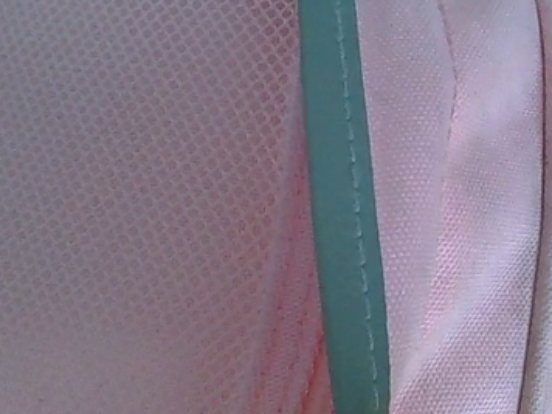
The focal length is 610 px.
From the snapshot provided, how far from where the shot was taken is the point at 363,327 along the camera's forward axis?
0.079 meters

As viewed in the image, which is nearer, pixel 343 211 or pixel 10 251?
pixel 343 211

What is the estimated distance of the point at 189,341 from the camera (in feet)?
0.379

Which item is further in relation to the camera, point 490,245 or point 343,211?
point 490,245

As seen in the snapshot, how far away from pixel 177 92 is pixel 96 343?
0.163ft

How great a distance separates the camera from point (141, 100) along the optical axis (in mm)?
121

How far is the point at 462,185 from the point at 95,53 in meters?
0.075

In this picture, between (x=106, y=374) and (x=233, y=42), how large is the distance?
0.220 feet

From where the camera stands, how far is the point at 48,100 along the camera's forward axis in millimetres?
123

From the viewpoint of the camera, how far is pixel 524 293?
0.120 meters

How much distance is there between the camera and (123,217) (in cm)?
12.0

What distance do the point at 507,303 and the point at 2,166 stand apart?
0.102 metres

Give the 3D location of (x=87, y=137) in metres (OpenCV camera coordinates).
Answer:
(-0.035, -0.013, 0.122)

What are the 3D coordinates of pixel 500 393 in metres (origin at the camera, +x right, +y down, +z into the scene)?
(0.044, 0.037, 0.114)

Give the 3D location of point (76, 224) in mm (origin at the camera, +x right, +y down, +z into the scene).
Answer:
(-37, 3, 120)

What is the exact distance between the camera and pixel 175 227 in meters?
0.118

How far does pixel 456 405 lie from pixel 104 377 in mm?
66

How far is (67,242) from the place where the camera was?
0.395 ft

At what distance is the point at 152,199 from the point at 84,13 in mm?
38

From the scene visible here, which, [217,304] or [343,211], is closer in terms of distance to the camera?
[343,211]

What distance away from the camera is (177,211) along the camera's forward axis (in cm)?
11.9
